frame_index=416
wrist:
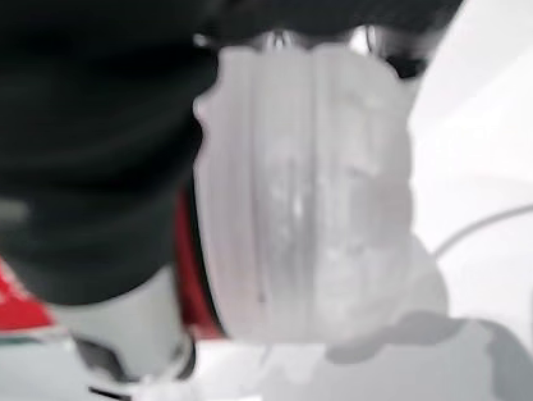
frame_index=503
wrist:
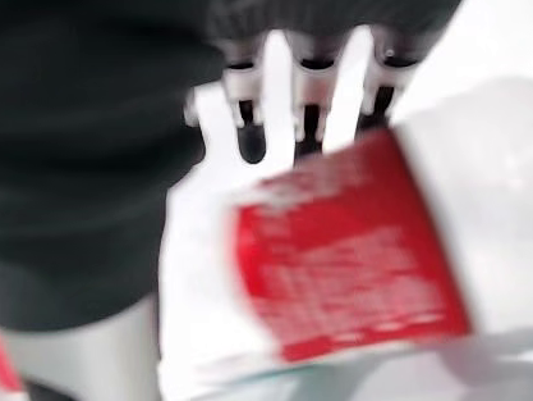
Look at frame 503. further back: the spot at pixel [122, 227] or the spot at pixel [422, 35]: the spot at pixel [422, 35]
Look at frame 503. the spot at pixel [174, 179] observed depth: 2.6 inches
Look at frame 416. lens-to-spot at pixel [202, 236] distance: 3.3 inches
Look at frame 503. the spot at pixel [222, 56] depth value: 2.8 inches
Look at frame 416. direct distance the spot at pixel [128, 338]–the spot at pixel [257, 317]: 1.1 inches
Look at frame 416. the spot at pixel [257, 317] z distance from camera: 3.6 inches
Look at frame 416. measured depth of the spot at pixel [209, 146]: 3.2 inches
